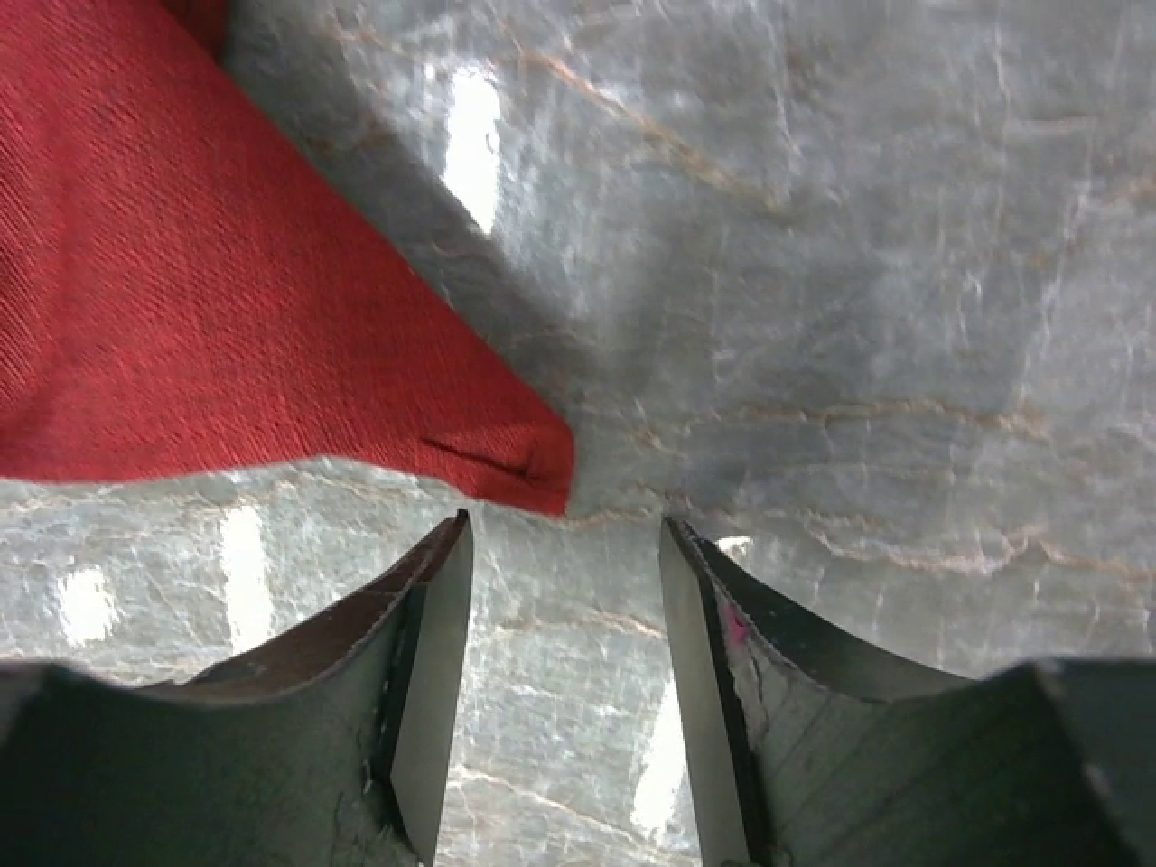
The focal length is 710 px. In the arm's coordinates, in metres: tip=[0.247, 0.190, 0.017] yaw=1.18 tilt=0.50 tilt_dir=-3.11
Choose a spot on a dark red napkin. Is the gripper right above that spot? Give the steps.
Dark red napkin: pixel (206, 315)
Going straight down, the gripper lands at: (573, 516)
Error right in the picture ~ -0.055 m
Error up in the picture ~ 0.050 m
Picture right, in the arm's axes = (cos(yaw), sin(yaw)) = (cos(1.18), sin(1.18)) = (0.381, 0.925)
Picture up, in the arm's axes = (-sin(yaw), cos(yaw)) = (-0.925, 0.381)
Move = error right * picture right + error up * picture up = -0.055 * (0.381, 0.925) + 0.050 * (-0.925, 0.381) = (-0.067, -0.032) m
New position = tip + move = (0.247, 0.190) + (-0.067, -0.032) = (0.180, 0.158) m
Distance to move = sqrt((-0.067)**2 + (-0.032)**2) = 0.074 m
Lined up (within 0.02 m)? 0.074 >= 0.02, so no
